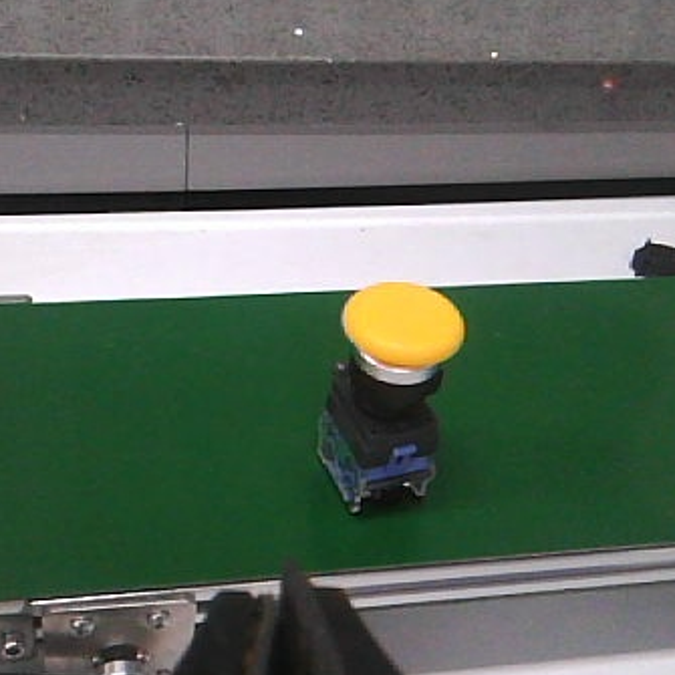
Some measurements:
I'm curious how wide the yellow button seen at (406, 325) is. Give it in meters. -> 0.037 meters
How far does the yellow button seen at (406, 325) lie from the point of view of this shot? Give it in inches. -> 11.9 inches
